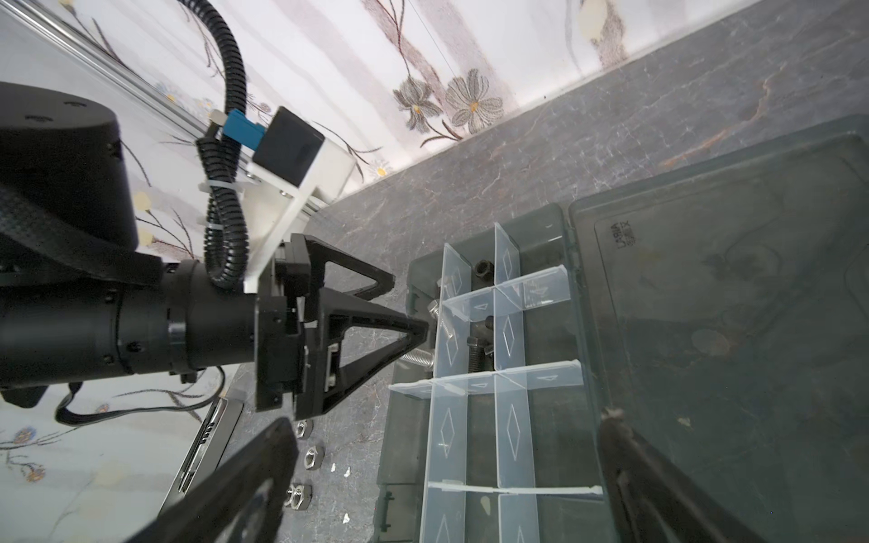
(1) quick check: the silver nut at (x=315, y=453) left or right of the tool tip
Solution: Hmm, left.
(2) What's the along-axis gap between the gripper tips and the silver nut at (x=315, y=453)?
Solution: Around 19.0 centimeters to go.
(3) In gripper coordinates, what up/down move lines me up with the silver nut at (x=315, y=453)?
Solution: Go 29.8 centimeters down.
